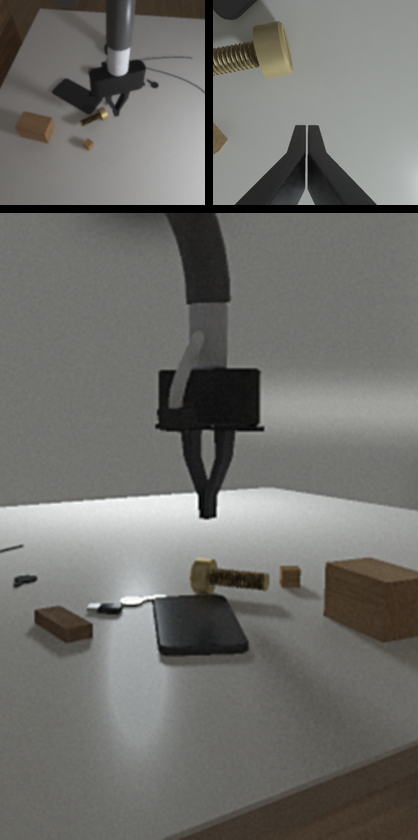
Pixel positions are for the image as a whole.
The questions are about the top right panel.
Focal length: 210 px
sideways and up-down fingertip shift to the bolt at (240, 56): Left: 5 cm, then up: 4 cm.
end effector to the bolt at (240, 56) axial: 5 cm.
